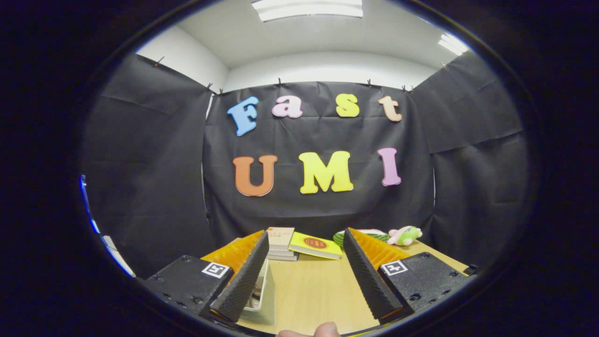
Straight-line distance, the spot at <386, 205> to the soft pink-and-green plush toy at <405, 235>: 39 cm.
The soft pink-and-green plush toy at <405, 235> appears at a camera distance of 61 cm.
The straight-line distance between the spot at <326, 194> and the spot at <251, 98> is 110 cm.
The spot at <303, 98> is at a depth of 109 cm.
